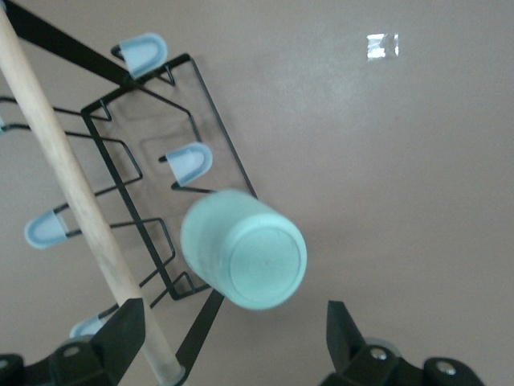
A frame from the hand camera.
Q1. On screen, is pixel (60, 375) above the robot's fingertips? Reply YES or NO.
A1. NO

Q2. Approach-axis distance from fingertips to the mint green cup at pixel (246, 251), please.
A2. 1.9 centimeters

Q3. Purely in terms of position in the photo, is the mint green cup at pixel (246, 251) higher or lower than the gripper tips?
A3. higher

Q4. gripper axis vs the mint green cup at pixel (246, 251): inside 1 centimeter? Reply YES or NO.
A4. NO

